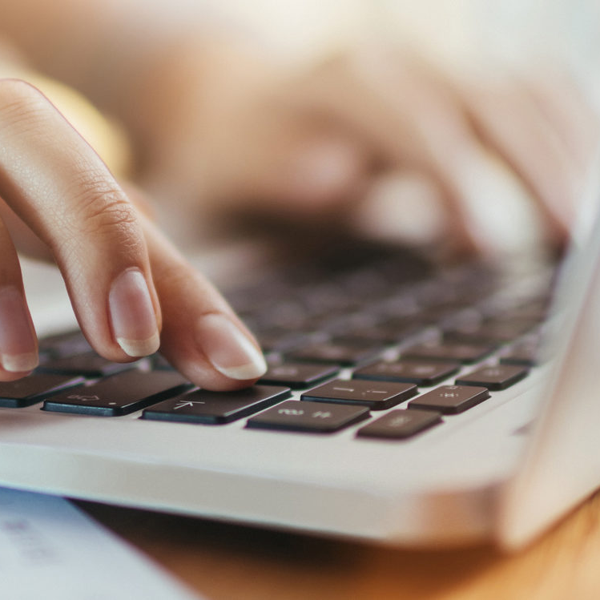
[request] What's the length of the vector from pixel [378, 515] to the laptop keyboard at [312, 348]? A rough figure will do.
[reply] 4 inches
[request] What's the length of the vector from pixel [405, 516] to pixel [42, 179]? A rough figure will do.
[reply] 4 inches
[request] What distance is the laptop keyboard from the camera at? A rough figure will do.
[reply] 9 inches
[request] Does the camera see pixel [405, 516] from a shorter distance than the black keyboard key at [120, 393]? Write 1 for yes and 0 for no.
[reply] 1
